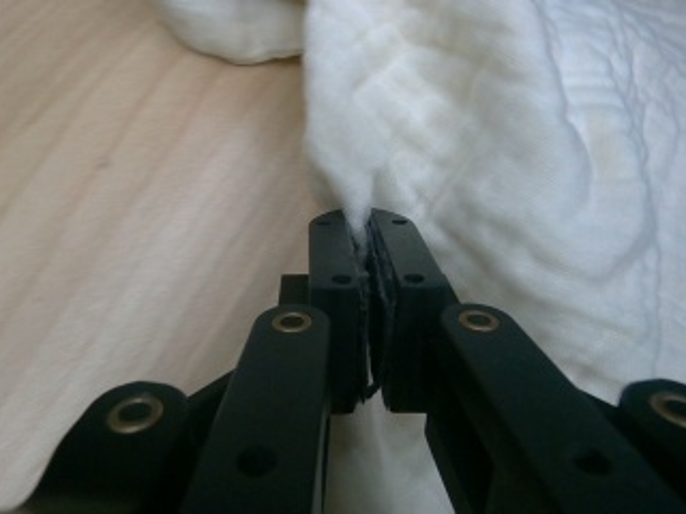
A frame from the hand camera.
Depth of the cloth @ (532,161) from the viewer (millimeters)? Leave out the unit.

119

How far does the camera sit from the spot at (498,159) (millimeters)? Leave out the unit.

122

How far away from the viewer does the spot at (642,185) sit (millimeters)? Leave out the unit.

132

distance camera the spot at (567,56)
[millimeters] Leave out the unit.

150

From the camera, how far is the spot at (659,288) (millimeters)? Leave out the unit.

119

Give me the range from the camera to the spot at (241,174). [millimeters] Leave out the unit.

131

